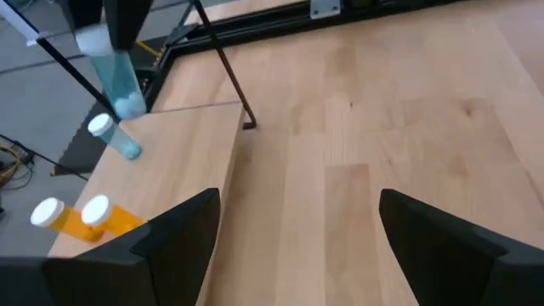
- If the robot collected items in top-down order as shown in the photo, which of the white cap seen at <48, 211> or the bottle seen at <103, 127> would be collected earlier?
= the bottle
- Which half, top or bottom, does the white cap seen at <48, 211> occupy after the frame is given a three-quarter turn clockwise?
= bottom
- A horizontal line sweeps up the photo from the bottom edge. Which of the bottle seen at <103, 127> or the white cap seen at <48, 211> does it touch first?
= the white cap
